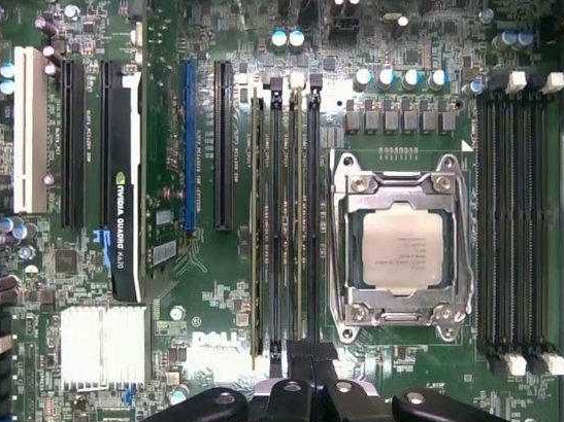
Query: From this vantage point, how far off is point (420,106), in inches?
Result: 8.8 inches.
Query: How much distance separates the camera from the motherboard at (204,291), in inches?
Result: 8.8 inches.
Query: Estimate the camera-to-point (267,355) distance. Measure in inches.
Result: 8.7 inches.
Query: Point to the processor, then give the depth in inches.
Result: (401,247), 8.6 inches
